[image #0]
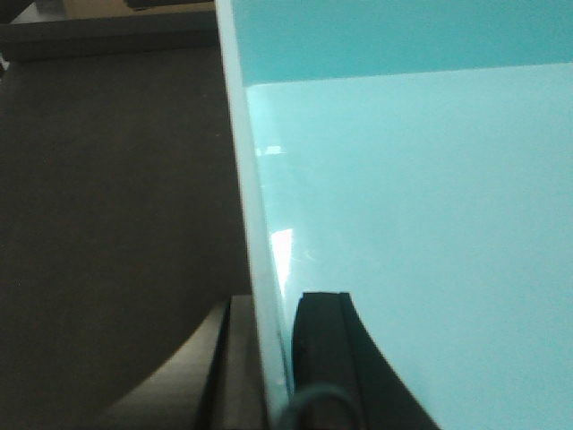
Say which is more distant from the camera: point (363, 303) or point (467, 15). Point (467, 15) is the farther one.
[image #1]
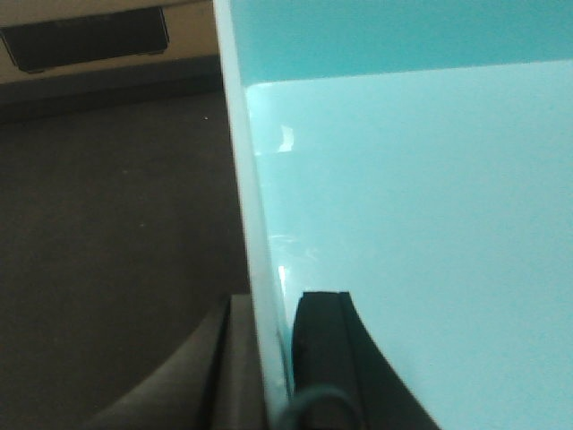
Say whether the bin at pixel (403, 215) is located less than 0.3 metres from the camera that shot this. Yes.
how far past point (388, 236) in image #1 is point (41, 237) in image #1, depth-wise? I'd say 0.424 metres.
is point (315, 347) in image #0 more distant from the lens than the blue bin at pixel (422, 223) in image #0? No.
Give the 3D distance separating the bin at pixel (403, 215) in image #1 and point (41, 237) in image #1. approx 0.576 metres
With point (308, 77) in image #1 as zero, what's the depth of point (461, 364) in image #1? That's about -0.048 metres.
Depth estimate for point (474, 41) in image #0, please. About 0.233 metres.
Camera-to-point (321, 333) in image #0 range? I'd estimate 0.091 metres.
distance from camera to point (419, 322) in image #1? Close to 0.191 metres.
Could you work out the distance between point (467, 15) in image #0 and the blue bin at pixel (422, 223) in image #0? It comes to 0.107 metres.
